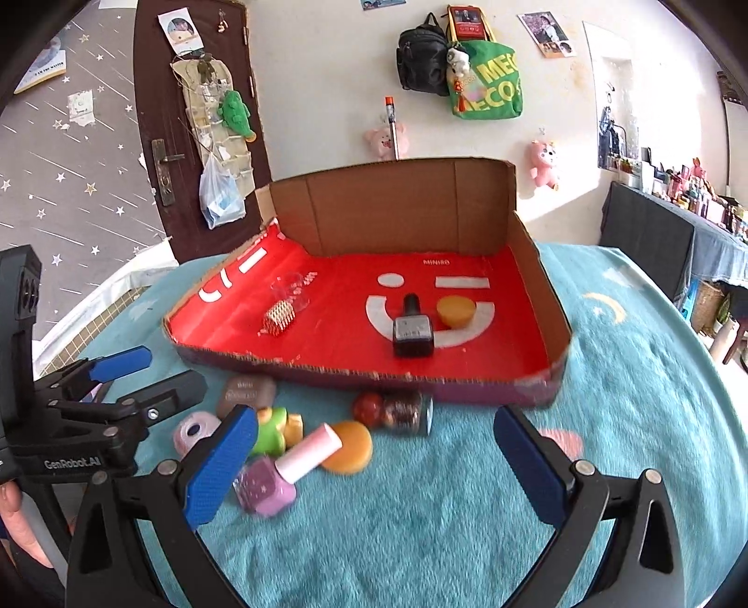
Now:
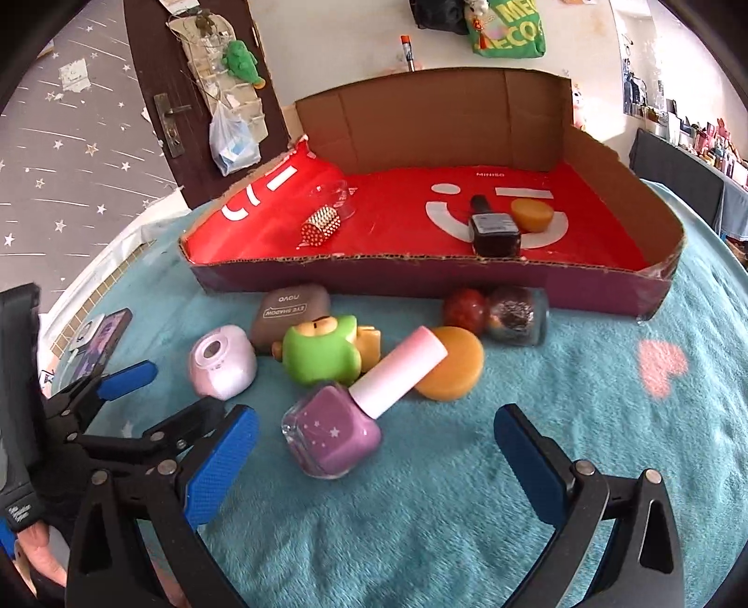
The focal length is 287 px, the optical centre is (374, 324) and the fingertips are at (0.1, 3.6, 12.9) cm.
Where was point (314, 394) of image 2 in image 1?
[253, 462]
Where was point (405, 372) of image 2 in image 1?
[311, 455]
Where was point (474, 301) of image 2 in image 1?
[374, 403]
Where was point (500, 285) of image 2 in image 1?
[399, 390]
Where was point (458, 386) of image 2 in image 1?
[351, 467]
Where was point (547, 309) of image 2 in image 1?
[433, 411]
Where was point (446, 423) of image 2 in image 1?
[344, 490]
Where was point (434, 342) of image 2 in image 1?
[332, 437]
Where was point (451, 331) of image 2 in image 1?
[353, 425]
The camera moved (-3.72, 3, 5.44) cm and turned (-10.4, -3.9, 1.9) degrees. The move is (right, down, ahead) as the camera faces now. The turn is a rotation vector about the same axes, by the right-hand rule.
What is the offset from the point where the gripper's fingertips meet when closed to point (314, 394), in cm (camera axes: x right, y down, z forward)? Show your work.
Match in image 1: (253, 462)
Lens distortion: too large to triangulate
Depth by eye ≈ 12.1 cm
Right of the camera ≈ -2.6 cm
Down from the camera ≈ 3.1 cm
Offset = (right, down, depth) - fingertips = (-2.6, 3.1, 12.1) - (0.1, 3.6, 12.9) = (-2.7, -0.5, -0.8) cm
Between the fingers? maybe
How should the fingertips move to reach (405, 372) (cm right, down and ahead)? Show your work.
Match in image 1: (311, 455)
Lens distortion: too large to triangulate
Depth by eye ≈ 11.4 cm
Right of the camera = (x - centre x) * depth / focal length = (405 - 374) * 11.4 / 287 = 1.2 cm
Down from the camera = (y - centre y) * depth / focal length = (372 - 324) * 11.4 / 287 = 1.9 cm
Offset = (right, down, depth) - fingertips = (1.2, 1.9, 11.4) - (0.1, 3.6, 12.9) = (1.1, -1.7, -1.5) cm
Between the fingers? no
